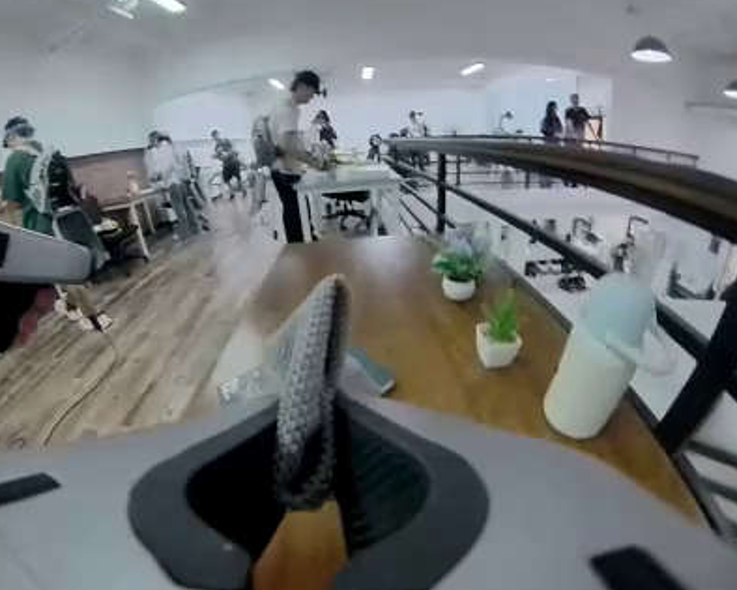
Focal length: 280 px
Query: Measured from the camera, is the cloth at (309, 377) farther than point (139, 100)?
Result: no
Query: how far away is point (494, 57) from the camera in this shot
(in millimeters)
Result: It's about 3045 mm away.
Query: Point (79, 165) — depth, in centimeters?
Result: It's roughly 208.1 cm from the lens.
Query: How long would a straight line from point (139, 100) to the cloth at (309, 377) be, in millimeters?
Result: Just about 5180 mm.
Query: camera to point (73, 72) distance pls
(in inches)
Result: 61.8 in or so.
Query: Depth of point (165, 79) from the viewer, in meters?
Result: About 2.755 m.
